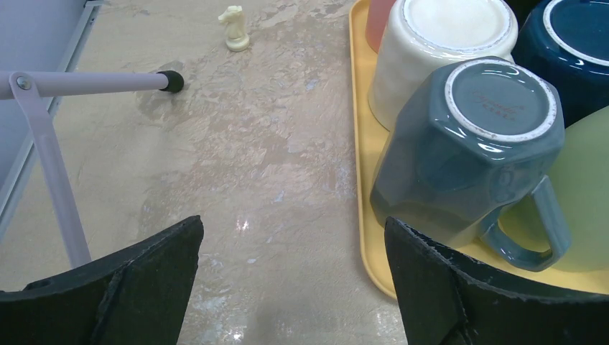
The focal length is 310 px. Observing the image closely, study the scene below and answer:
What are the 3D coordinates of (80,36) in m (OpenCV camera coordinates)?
(-0.269, -0.163, 0.358)

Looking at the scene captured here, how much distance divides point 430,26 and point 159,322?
0.214m

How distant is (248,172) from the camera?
25.3cm

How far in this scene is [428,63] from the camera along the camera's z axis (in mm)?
190

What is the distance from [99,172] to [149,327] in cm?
21.2

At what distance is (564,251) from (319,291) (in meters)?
0.140

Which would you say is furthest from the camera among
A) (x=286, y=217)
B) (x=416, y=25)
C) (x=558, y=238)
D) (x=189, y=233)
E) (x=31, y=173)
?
(x=31, y=173)

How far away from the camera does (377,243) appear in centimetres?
21.8

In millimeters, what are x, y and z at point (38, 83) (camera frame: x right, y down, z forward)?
(-141, -48, 159)

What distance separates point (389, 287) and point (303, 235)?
6.9cm

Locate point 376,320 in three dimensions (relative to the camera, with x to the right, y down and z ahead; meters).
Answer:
(0.044, 0.094, 0.198)

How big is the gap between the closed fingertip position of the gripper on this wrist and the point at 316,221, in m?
0.084

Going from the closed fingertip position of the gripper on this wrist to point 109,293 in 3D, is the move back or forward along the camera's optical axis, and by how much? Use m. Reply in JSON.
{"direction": "back", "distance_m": 0.070}

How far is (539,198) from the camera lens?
14.7 centimetres

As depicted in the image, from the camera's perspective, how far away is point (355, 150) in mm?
256

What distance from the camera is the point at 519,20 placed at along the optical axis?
243 millimetres

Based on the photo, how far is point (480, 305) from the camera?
0.222 feet

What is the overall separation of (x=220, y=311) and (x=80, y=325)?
0.488 ft

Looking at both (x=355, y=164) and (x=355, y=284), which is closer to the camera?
(x=355, y=284)

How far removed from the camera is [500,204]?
0.474 feet

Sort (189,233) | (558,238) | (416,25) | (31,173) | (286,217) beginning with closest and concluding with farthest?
(189,233)
(558,238)
(416,25)
(286,217)
(31,173)

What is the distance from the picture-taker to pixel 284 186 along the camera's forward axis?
245 mm

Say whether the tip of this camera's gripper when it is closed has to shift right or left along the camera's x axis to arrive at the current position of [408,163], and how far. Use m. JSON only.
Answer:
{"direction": "right", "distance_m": 0.059}

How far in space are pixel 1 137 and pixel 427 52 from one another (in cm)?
37.3

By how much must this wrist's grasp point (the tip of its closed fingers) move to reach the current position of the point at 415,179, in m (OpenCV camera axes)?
(0.062, -0.022, 0.008)

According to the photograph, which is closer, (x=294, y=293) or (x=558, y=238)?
(x=558, y=238)

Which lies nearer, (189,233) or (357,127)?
(189,233)
